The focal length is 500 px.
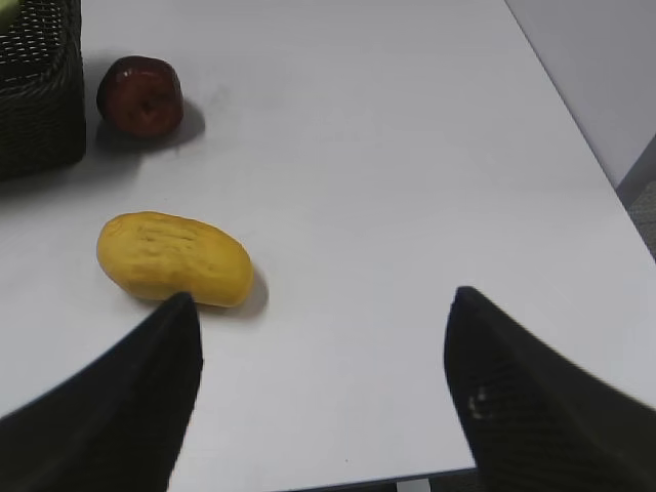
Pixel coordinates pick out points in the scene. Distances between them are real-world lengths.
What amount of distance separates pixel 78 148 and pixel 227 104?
14.0cm

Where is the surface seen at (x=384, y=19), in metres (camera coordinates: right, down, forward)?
(0.062, -0.238, 0.579)

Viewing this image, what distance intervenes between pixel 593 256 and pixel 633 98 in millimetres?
135

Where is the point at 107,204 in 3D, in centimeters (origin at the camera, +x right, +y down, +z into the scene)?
(-18.5, -1.9, 42.0)

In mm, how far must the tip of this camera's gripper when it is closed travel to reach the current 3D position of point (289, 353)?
230

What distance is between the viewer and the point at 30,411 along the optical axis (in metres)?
0.071

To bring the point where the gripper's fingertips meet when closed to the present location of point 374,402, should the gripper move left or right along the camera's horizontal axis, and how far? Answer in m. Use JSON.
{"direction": "right", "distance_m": 0.029}

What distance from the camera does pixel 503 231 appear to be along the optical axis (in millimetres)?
397

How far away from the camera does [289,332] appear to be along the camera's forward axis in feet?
1.149

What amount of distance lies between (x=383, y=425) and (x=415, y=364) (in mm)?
45

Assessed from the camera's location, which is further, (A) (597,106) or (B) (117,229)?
(A) (597,106)

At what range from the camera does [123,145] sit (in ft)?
1.510

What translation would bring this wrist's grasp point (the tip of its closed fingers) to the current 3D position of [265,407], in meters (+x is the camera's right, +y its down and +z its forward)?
(-0.040, 0.089, 0.200)

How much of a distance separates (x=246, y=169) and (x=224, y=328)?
150 millimetres

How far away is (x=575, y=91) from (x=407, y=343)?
0.307m

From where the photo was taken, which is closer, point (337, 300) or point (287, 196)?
point (337, 300)

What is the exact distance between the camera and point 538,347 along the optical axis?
0.305 feet

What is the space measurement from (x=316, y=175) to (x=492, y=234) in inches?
6.06

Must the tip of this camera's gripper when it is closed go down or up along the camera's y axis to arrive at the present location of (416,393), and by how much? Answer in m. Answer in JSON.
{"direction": "down", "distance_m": 0.081}

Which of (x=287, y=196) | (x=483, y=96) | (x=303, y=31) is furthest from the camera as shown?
(x=303, y=31)

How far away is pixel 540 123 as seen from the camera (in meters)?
0.473

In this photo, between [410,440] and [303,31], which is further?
[303,31]

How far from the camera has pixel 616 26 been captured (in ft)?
1.384

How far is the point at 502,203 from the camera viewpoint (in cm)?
41.4

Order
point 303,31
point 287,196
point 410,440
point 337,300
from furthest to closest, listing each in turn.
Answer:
point 303,31, point 287,196, point 337,300, point 410,440

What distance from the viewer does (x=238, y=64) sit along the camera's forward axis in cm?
53.1

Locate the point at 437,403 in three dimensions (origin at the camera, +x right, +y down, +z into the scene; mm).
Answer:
(68, 112, 320)
